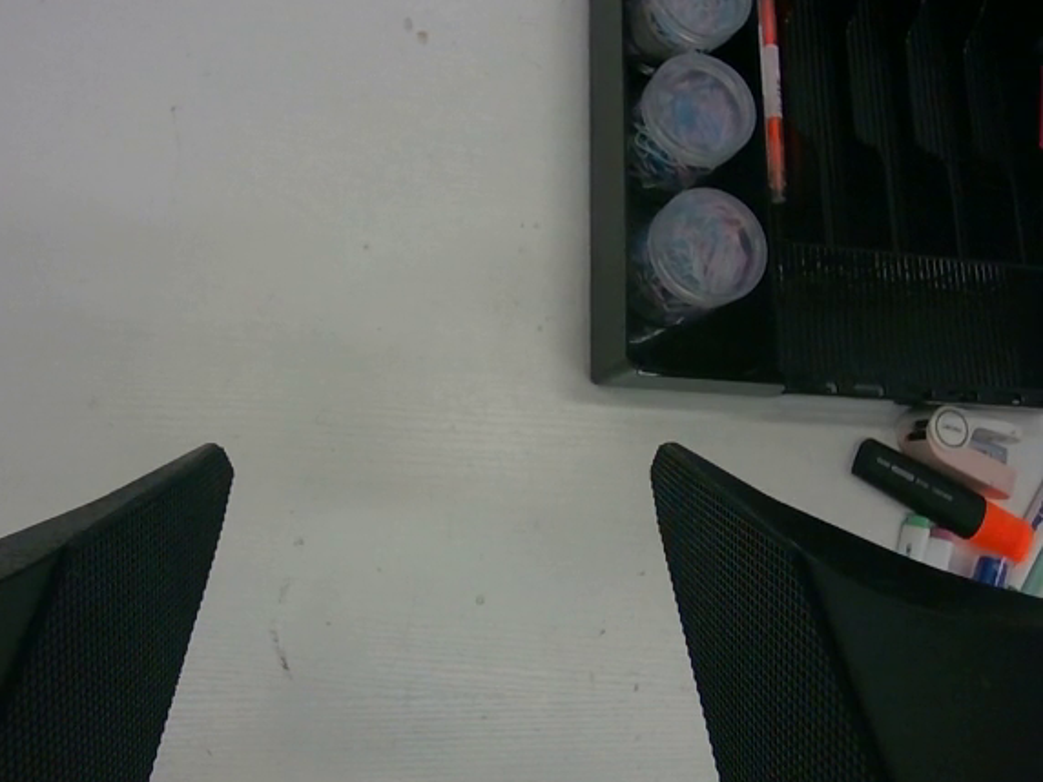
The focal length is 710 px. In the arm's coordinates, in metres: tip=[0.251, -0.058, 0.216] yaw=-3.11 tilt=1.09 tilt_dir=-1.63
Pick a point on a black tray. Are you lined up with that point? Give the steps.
Black tray: at (899, 294)
Spot straight below the gripper: (379, 528)
Gap right in the picture ≈ 0.293 m
Gap up in the picture ≈ 0.132 m
Picture right, in the arm's axes = (cos(yaw), sin(yaw)) = (cos(-3.11), sin(-3.11)) = (-1.000, -0.032)
Picture up, in the arm's axes = (-sin(yaw), cos(yaw)) = (0.032, -1.000)
Move = gap right · picture right + gap up · picture up = 0.293 · (-1.000, -0.032) + 0.132 · (0.032, -1.000) = (-0.289, -0.141) m
Goal = tip + move = (0.251, -0.058) + (-0.289, -0.141) = (-0.038, -0.199) m
Length of the move = √((-0.289)² + (-0.141)²) = 0.322 m
Lined up (within 0.02 m)? 0.322 ≥ 0.02, so no
